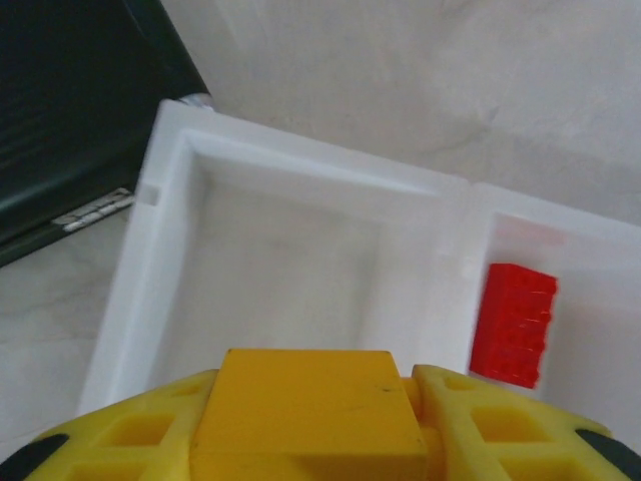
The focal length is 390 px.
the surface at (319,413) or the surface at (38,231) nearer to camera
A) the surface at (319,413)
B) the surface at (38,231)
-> A) the surface at (319,413)
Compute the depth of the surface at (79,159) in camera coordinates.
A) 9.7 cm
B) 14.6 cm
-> B) 14.6 cm
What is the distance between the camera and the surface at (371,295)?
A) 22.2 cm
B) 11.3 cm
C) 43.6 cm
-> A) 22.2 cm
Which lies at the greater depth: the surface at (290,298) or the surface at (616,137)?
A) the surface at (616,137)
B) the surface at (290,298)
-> A) the surface at (616,137)
